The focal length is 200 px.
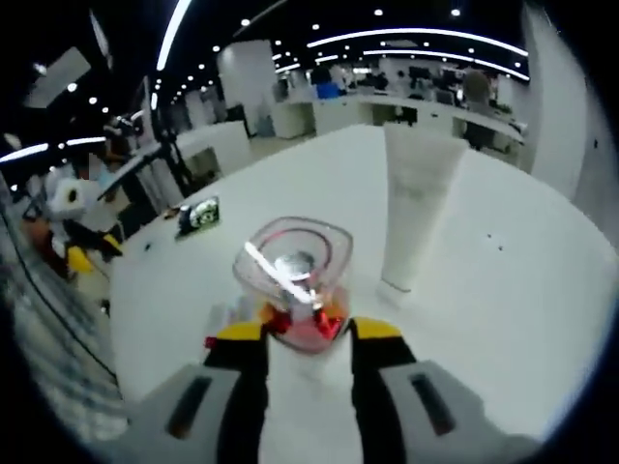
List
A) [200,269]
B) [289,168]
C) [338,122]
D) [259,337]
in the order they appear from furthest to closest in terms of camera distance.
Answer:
[338,122] → [289,168] → [200,269] → [259,337]

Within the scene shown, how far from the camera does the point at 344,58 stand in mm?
4141

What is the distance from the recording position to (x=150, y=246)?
37.0cm

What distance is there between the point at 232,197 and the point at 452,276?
0.482m

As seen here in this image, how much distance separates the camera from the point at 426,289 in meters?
0.213

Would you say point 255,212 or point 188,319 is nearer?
point 188,319

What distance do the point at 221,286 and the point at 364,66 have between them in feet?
20.630

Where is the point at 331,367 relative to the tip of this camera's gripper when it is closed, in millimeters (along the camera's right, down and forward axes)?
(10, 81, 39)

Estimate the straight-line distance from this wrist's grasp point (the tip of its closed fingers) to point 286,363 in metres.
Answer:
0.101

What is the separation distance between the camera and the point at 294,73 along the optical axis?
4.360 m

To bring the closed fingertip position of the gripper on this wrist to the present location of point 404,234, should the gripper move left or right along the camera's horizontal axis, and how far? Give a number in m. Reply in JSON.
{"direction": "right", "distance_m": 0.065}

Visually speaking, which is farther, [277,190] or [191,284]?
[277,190]

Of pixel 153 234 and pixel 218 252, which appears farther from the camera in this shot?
pixel 153 234

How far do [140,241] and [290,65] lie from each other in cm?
591.4

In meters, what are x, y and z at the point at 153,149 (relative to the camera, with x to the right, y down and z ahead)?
(-0.471, -0.245, 0.437)

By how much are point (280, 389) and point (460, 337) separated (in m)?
0.201

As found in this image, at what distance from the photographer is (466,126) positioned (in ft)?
6.289

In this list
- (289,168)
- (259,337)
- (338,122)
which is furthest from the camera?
(338,122)

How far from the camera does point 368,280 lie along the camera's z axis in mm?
241

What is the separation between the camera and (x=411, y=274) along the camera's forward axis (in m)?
0.171

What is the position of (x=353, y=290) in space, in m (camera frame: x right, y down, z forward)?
(0.053, 0.073, 0.234)

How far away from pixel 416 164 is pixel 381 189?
29.5 cm

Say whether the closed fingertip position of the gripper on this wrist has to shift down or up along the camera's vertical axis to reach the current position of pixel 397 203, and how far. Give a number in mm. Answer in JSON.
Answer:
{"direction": "up", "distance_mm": 76}

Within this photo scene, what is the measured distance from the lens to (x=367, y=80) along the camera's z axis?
14.367 feet

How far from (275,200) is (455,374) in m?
0.430

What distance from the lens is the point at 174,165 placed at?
0.662 metres

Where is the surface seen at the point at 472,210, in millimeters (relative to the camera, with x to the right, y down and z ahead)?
(324, -40, 307)
